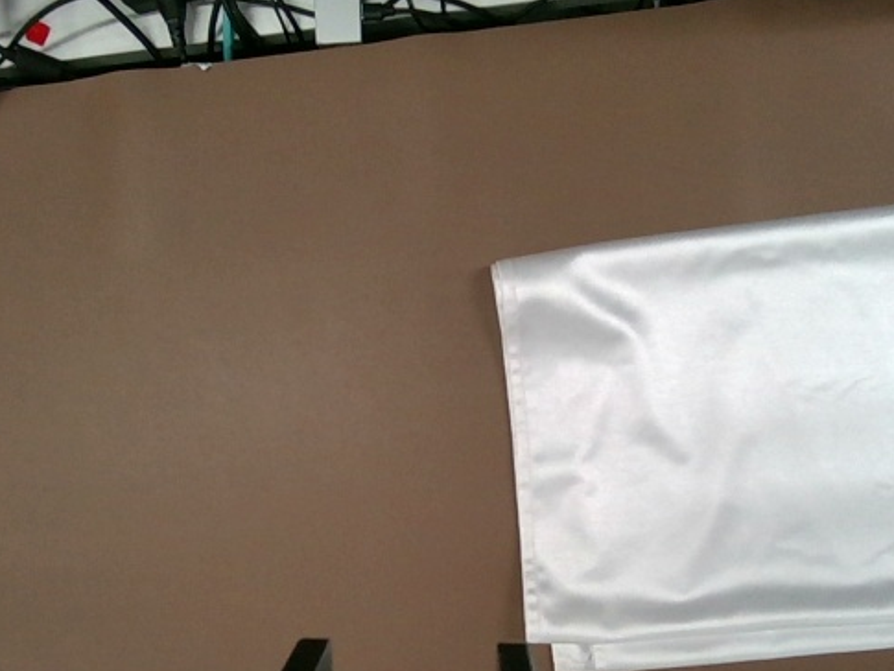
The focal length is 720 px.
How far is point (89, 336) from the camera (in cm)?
62.1
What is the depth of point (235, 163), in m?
0.609
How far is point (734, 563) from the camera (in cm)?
58.3
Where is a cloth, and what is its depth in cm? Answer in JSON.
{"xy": [776, 423], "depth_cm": 58.1}
